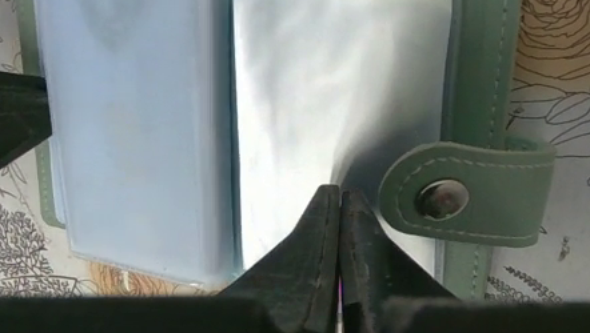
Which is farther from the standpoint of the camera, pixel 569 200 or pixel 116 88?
pixel 116 88

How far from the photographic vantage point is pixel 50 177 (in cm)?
22.1

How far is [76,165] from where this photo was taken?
0.188 meters

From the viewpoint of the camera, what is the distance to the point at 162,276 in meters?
0.187

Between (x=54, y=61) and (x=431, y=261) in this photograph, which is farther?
(x=54, y=61)

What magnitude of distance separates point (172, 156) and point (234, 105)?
2.4cm

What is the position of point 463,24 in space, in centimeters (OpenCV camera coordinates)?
(3.8, -3.2, 12.6)

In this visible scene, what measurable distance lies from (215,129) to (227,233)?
0.033 metres

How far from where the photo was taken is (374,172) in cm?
14.4

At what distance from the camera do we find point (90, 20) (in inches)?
6.65

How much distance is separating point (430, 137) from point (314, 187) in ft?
0.118

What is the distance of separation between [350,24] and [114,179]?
0.091m

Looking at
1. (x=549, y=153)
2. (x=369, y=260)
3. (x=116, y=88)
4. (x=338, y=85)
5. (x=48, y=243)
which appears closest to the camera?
(x=369, y=260)

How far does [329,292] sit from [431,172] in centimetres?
4.9

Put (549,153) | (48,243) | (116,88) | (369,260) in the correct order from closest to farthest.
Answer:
(369,260) < (549,153) < (116,88) < (48,243)

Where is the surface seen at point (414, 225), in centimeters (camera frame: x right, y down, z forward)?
(2.7, 1.3, 12.9)

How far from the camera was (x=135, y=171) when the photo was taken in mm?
178

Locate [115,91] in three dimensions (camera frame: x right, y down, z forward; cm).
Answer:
(-5.2, -2.2, 17.2)

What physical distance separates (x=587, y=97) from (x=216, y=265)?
113mm

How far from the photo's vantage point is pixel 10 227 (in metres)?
0.243

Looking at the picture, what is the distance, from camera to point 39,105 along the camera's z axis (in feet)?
0.595

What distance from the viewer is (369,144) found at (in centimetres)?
14.2

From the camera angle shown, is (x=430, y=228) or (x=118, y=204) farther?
(x=118, y=204)
